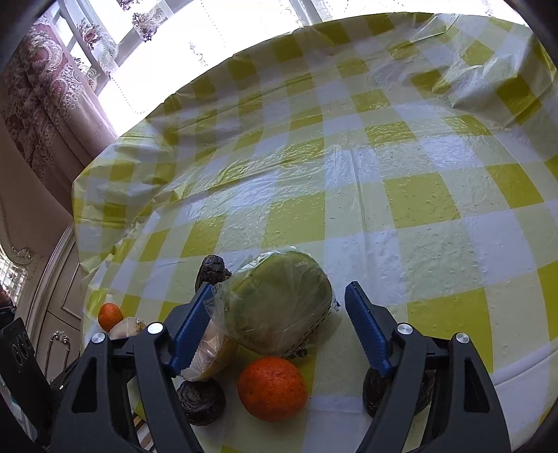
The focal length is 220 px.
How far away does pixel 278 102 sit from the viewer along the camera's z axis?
1.219 feet

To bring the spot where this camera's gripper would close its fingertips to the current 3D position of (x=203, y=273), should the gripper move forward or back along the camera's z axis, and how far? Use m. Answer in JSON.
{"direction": "forward", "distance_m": 0.023}

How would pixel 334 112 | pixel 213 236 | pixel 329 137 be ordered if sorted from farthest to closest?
1. pixel 334 112
2. pixel 329 137
3. pixel 213 236

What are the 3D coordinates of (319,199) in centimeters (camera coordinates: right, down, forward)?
(3.6, -2.9, 19.4)

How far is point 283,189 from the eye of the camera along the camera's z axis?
0.744ft

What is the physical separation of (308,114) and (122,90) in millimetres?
609

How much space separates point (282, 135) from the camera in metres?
0.318

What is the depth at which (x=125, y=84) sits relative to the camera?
1.366 feet

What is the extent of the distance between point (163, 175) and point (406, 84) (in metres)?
0.531

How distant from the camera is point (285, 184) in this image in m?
0.231

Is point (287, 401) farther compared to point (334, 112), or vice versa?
point (334, 112)

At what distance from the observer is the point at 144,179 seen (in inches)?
16.51

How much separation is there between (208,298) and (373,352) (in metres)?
0.078

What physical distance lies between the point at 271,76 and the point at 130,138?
0.388 metres

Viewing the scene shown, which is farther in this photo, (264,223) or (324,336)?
(264,223)

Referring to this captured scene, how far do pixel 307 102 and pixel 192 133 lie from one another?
0.277m

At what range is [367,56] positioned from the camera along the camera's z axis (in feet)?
0.950

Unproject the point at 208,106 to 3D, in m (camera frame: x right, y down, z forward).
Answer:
(-0.178, -0.308, 0.442)

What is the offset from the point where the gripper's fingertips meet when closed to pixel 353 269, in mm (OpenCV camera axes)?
(49, -10, 9)

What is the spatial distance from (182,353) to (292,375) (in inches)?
2.16

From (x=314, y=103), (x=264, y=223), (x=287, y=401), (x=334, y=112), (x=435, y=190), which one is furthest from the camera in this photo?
(x=314, y=103)

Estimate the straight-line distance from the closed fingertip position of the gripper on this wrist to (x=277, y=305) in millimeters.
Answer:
30

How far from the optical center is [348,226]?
16.2 centimetres

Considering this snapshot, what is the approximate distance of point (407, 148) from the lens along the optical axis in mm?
184

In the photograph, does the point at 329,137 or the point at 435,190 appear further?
the point at 329,137

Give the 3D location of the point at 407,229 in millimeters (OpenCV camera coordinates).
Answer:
(92, -1, 137)

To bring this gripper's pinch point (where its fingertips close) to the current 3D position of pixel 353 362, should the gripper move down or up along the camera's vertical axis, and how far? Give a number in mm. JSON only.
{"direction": "down", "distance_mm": 39}
